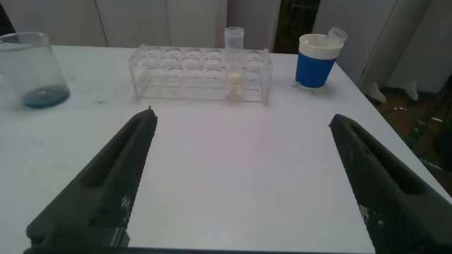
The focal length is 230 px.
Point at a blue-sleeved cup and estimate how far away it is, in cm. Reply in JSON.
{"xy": [319, 51], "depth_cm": 39.9}
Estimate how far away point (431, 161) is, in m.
1.227
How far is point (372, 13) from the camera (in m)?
1.301
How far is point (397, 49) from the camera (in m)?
1.559
